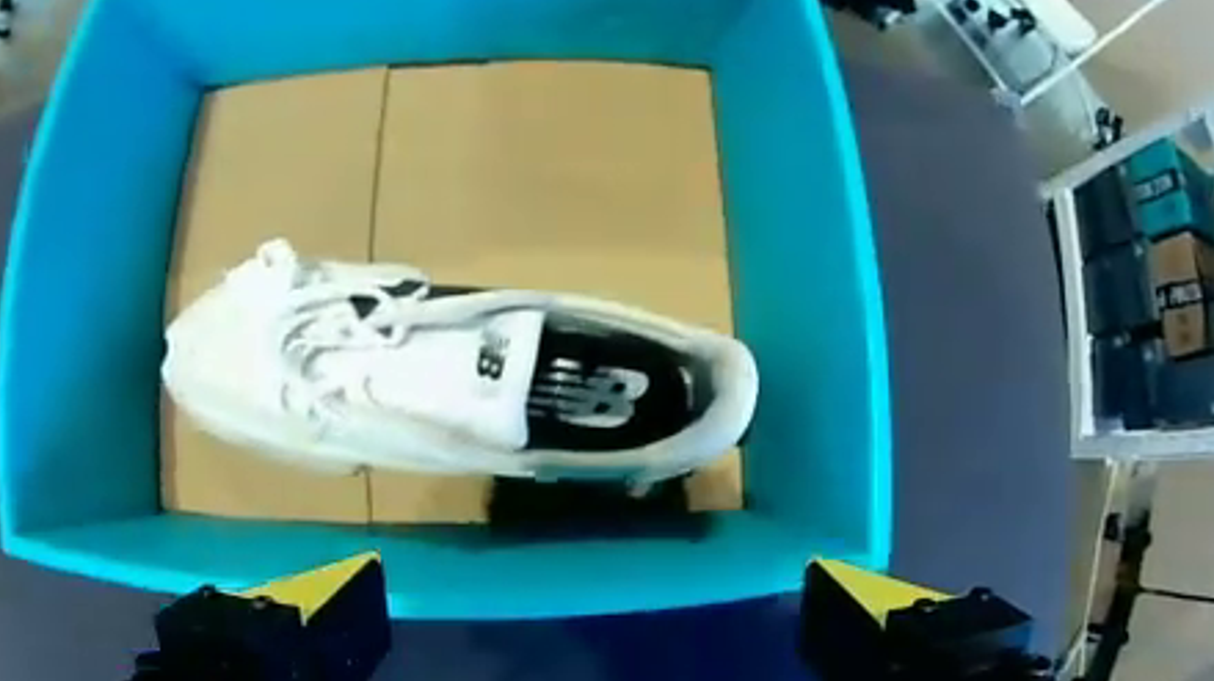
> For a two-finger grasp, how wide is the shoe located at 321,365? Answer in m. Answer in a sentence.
A grasp on the shoe located at 321,365 requires a jaw opening of about 0.071 m.
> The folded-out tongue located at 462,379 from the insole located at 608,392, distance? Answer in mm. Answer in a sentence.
The distance from the folded-out tongue located at 462,379 to the insole located at 608,392 is 82 mm.
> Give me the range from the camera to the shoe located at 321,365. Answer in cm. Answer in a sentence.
From where the picture was taken, the shoe located at 321,365 is about 21.7 cm away.
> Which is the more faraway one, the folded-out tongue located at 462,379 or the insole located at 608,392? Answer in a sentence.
Between the folded-out tongue located at 462,379 and the insole located at 608,392, the object deeper in the scene is the insole.
